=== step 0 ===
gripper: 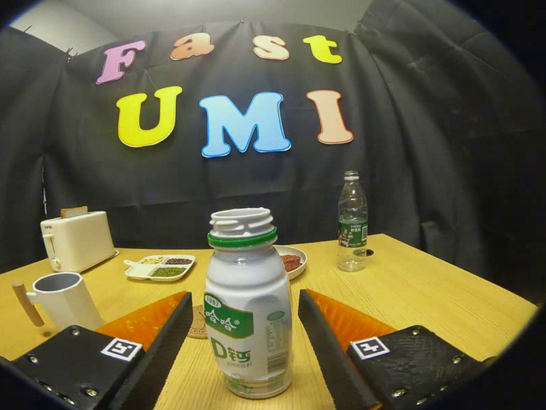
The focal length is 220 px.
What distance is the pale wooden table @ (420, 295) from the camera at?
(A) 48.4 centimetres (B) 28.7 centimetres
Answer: (B) 28.7 centimetres
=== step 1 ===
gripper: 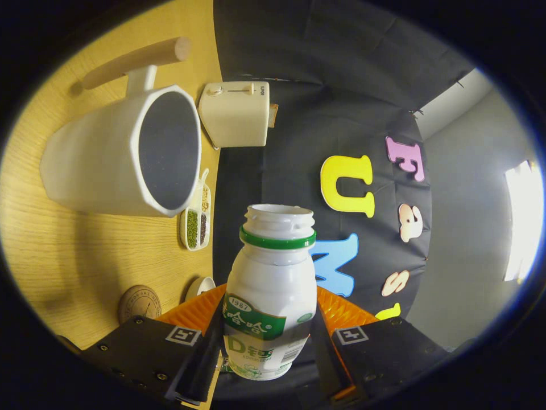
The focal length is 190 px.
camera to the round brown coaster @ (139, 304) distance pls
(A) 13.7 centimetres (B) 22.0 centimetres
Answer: (A) 13.7 centimetres
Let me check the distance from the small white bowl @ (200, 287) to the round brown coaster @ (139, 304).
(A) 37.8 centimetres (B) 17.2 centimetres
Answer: (B) 17.2 centimetres
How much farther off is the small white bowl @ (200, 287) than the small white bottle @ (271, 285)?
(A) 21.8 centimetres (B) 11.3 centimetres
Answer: (A) 21.8 centimetres
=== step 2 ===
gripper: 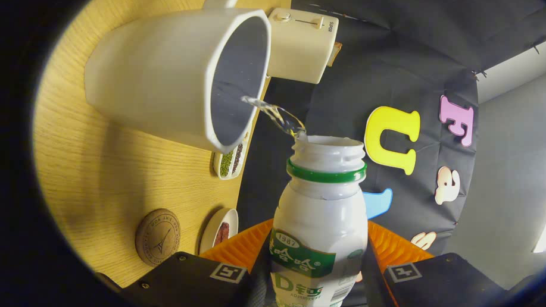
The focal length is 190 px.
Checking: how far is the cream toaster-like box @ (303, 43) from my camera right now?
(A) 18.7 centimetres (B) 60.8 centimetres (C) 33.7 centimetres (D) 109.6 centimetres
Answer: (C) 33.7 centimetres
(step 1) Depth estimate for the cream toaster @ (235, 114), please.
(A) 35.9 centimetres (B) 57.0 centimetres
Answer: (A) 35.9 centimetres
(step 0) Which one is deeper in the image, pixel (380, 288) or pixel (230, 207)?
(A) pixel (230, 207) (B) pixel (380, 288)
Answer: (A) pixel (230, 207)
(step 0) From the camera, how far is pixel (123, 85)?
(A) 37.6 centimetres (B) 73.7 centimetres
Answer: (B) 73.7 centimetres
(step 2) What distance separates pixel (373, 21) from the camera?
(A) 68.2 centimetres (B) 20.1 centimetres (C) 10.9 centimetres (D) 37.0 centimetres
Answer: (A) 68.2 centimetres
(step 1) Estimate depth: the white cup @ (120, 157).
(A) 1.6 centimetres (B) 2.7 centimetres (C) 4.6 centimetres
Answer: (C) 4.6 centimetres
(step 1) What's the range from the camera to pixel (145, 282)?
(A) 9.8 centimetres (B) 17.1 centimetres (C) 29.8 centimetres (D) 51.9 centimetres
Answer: (B) 17.1 centimetres
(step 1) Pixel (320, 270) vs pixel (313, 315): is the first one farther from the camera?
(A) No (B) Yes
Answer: (B) Yes
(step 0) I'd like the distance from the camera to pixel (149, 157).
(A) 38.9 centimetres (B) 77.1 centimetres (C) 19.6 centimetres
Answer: (B) 77.1 centimetres
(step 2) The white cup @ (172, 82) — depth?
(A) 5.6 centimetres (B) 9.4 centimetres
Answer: (A) 5.6 centimetres
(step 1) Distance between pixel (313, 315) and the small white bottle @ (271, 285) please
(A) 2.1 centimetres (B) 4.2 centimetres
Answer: (B) 4.2 centimetres
